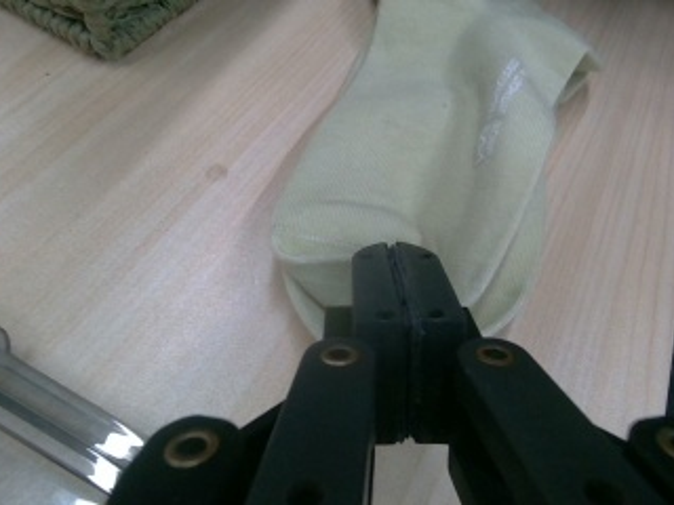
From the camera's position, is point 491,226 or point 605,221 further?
point 605,221

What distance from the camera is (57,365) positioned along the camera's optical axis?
0.107 m

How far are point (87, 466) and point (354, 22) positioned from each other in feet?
0.568

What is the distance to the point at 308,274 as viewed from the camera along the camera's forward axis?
0.345ft

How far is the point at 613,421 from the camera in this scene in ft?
0.410

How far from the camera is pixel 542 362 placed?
0.130 meters

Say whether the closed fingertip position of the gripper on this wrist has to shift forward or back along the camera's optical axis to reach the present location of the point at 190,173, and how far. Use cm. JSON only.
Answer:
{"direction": "forward", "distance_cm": 2.3}

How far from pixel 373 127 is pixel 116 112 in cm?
7.9

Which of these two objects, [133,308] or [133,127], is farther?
[133,127]

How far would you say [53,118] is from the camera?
0.136 metres

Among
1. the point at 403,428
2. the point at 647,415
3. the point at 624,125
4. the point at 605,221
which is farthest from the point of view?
the point at 624,125

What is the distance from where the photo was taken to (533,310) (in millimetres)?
138

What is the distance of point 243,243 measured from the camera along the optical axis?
13.0 centimetres

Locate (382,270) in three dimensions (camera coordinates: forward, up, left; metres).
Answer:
(0.090, -0.004, -0.009)

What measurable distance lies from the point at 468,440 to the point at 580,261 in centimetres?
10.6

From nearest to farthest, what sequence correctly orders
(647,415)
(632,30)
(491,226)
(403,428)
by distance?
(403,428) → (491,226) → (647,415) → (632,30)

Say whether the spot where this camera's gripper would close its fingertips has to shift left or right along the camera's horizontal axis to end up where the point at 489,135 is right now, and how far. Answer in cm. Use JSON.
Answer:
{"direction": "right", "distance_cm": 3.0}

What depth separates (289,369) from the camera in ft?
0.382

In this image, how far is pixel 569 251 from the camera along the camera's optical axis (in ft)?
0.497

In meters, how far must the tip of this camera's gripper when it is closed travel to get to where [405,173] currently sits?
0.035

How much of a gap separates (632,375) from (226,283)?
0.123 meters

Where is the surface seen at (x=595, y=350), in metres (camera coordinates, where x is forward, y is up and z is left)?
(0.136, -0.030, -0.078)

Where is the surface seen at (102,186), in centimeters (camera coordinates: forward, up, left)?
(12.9, 1.9, 6.6)

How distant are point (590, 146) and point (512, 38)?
5.6 centimetres

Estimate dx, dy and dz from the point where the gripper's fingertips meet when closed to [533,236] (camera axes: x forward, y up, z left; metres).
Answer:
(0.000, 0.011, -0.037)

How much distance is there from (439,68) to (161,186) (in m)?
0.103

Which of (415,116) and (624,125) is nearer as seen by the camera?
(415,116)
